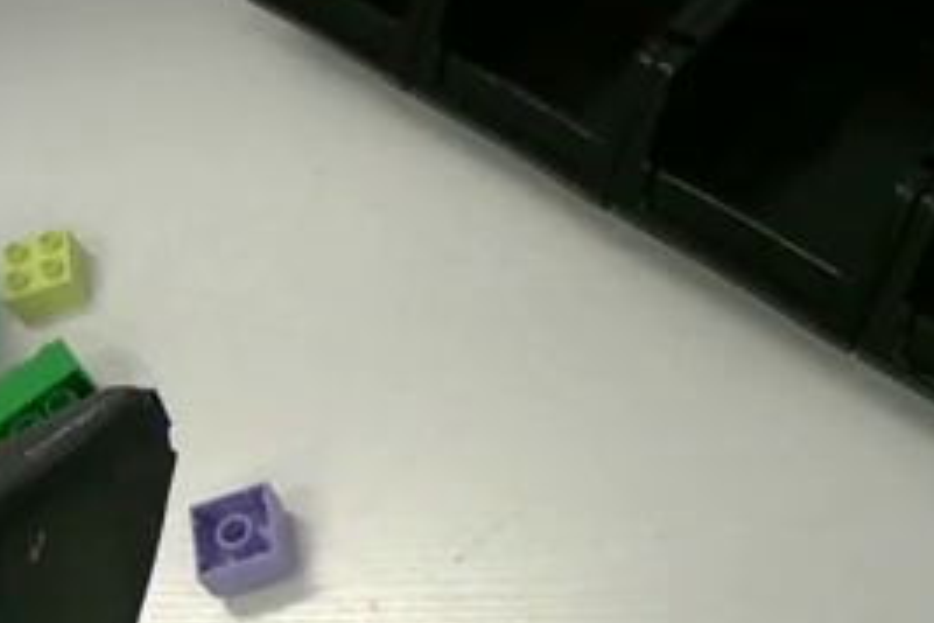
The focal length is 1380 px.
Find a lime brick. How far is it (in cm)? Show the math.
Location: (43, 267)
Opposite edges: (5, 289), (85, 263)
Apparent span = sqrt((85 - 5)**2 + (289 - 263)**2) = 84 px
True span ~ 3.7 cm
Distance = focal length * true span / apparent span = 1380 * 3.7 / 84 = 60.8 cm
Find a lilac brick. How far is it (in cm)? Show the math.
Location: (246, 530)
Opposite edges: (229, 493), (257, 587)
Apparent span = sqrt((257 - 229)**2 + (587 - 493)**2) = 98 px
True span ~ 3.7 cm
Distance = focal length * true span / apparent span = 1380 * 3.7 / 98 = 52.1 cm
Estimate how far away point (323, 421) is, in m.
0.557
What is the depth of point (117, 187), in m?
0.653
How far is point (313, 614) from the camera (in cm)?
50.6
